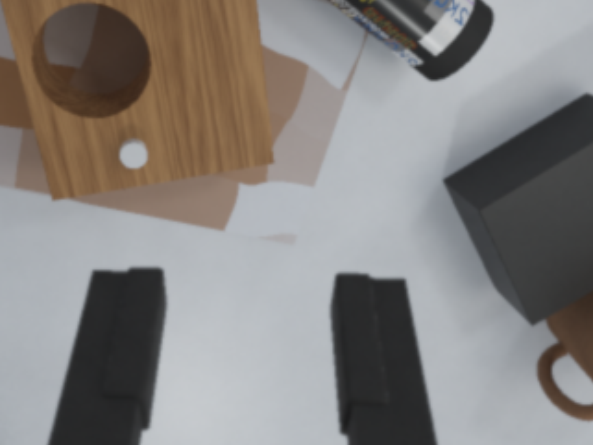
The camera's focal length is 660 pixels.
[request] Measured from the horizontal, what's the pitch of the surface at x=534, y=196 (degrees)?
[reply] 0
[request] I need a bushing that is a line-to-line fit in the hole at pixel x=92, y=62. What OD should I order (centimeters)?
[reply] 5.2
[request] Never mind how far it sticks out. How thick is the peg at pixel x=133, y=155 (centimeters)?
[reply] 1.2
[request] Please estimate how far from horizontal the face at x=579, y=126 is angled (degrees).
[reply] 90
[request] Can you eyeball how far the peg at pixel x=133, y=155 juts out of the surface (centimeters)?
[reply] 0.7
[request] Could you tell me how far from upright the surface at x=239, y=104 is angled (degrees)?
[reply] 90
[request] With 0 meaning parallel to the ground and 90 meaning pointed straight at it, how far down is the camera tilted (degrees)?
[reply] 61
